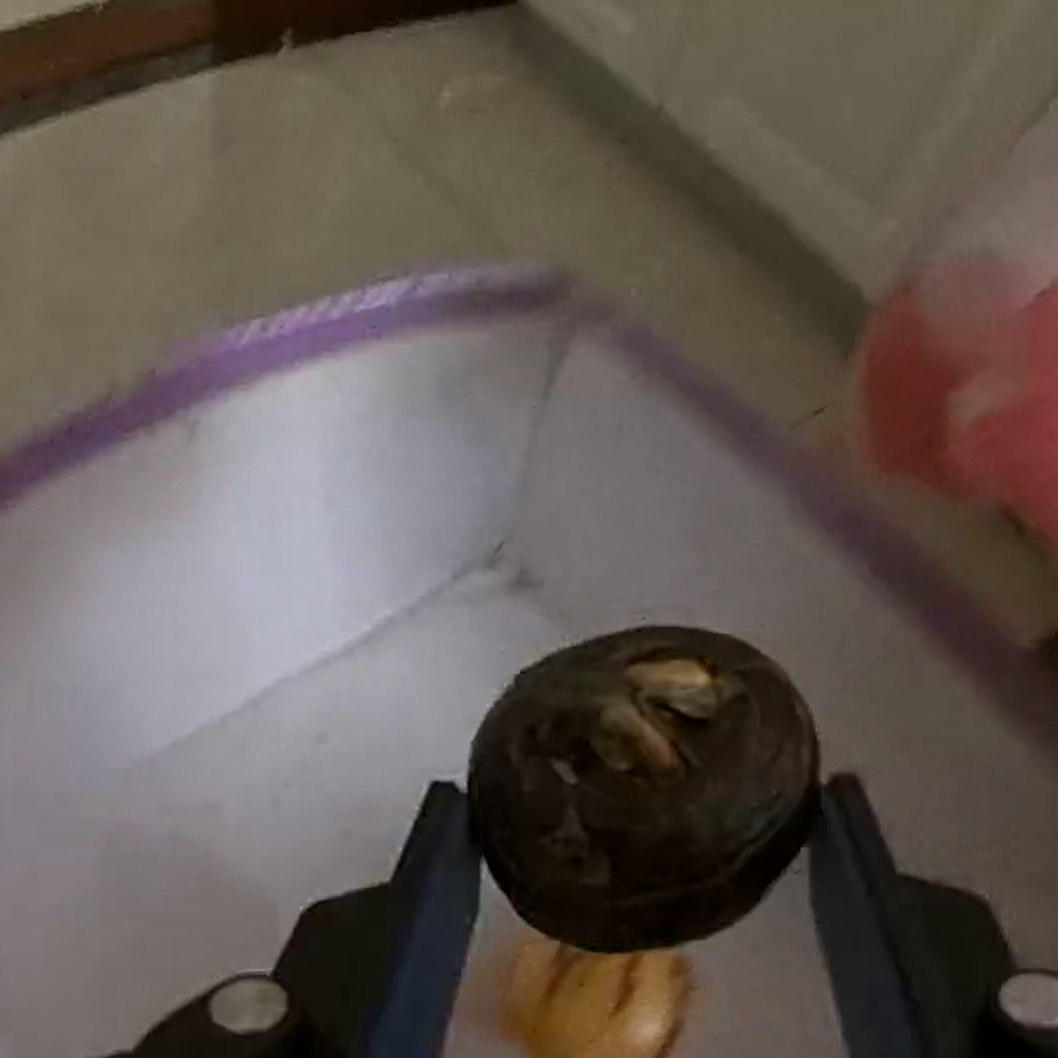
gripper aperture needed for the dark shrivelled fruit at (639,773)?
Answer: about 4 cm
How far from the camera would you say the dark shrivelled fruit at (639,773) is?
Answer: about 11 cm
